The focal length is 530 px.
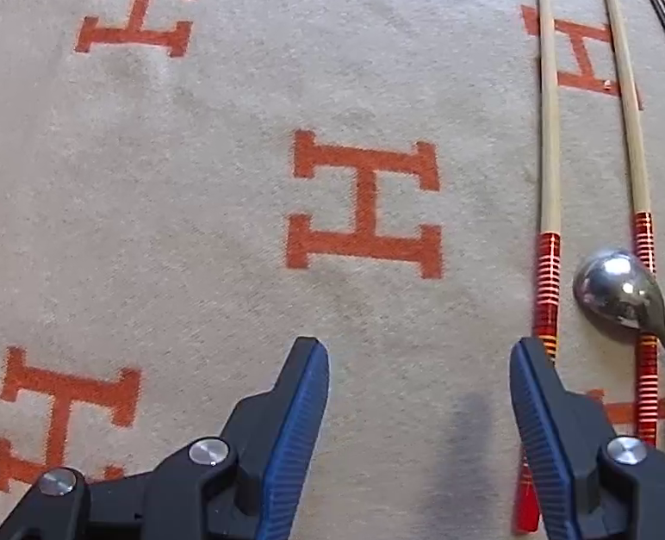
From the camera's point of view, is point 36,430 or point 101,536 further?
point 36,430

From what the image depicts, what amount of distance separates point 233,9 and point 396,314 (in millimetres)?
125

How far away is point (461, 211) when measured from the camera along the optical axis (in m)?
0.159

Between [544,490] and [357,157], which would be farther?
[357,157]

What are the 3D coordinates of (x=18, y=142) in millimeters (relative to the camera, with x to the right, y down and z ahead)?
(-112, -40, 159)

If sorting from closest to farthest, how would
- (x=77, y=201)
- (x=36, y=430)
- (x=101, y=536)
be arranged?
1. (x=101, y=536)
2. (x=36, y=430)
3. (x=77, y=201)

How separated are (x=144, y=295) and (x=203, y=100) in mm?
66

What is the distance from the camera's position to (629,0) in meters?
0.193

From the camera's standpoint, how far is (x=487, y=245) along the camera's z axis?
156 millimetres

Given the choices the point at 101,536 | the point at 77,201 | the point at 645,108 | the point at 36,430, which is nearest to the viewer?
the point at 101,536

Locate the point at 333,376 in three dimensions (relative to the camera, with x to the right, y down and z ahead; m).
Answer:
(0.000, 0.029, 0.144)

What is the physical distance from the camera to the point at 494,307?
0.151 metres

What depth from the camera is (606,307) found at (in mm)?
147

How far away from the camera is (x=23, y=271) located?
14.7 cm

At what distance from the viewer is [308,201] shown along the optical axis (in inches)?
6.20

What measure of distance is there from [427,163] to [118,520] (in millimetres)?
133

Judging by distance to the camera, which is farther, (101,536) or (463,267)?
(463,267)

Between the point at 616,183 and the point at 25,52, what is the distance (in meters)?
0.228

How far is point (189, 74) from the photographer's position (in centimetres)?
16.8

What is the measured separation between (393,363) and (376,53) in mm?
106

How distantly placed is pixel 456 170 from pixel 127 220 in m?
0.104

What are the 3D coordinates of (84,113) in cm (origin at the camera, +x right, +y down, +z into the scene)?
(-8.7, -5.0, 16.3)

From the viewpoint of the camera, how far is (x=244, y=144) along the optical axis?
162 millimetres
